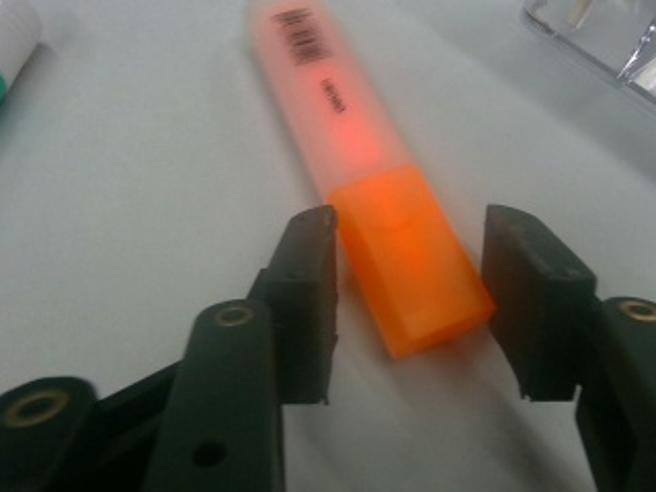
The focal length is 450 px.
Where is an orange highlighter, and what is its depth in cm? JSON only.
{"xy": [419, 281], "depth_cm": 8.8}
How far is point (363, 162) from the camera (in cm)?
10.3
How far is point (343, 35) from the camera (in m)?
0.148
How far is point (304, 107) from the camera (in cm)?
12.2
